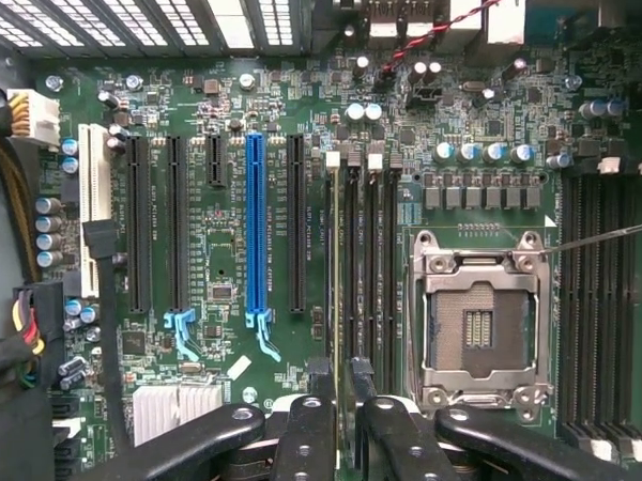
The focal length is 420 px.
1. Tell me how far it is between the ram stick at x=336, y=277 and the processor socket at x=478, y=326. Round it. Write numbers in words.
eight centimetres
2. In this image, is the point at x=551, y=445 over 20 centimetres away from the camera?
no
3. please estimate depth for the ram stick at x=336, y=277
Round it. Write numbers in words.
twenty-two centimetres
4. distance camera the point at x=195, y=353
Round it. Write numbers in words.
twenty-three centimetres
